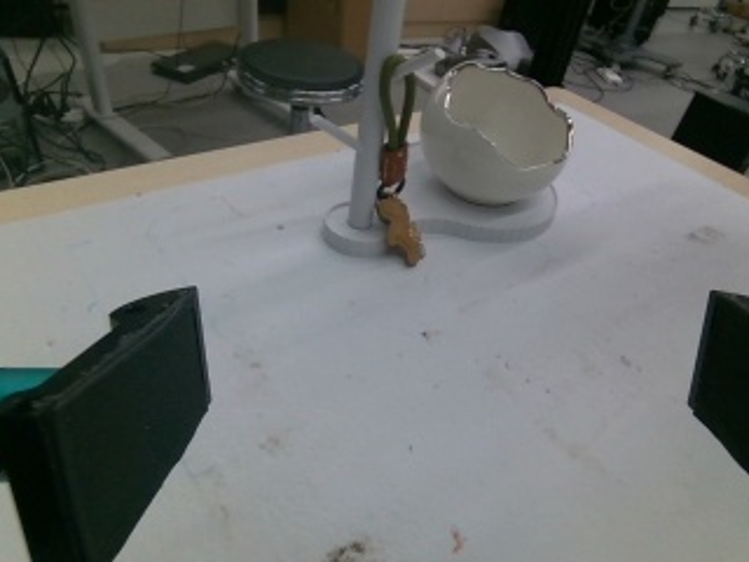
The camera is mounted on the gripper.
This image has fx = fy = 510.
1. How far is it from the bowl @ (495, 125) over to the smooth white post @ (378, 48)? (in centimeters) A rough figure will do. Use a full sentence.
As the crow flies, the bowl @ (495, 125) to the smooth white post @ (378, 48) is 20 cm.
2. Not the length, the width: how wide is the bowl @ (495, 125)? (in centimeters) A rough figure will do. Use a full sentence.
The span of the bowl @ (495, 125) from edge to edge is 13 cm.
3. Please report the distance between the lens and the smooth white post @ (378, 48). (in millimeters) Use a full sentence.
From the viewpoint of this photo, the smooth white post @ (378, 48) is 324 mm away.
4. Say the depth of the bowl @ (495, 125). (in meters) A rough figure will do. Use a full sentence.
Along the camera's viewing axis, the bowl @ (495, 125) is 0.49 m out.
